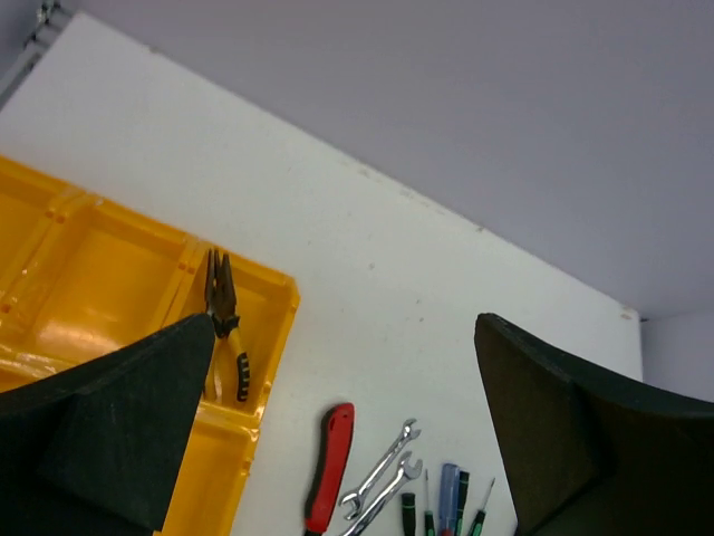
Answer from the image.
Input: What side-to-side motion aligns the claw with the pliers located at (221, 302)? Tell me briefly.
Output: 14.0 cm to the left.
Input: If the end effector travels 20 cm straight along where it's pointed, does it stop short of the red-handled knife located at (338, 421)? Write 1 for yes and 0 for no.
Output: 0
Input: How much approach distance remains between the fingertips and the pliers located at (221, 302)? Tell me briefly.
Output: 18.6 cm from the fingertips.
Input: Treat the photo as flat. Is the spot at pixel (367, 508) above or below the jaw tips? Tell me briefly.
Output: In the photo, the spot at pixel (367, 508) is below the jaw tips.
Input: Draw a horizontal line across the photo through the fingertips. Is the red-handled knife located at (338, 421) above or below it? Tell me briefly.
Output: In the photo, the red-handled knife located at (338, 421) is below the fingertips.
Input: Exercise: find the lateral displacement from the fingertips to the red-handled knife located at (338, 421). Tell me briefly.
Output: I'd say 1.9 cm to the left.
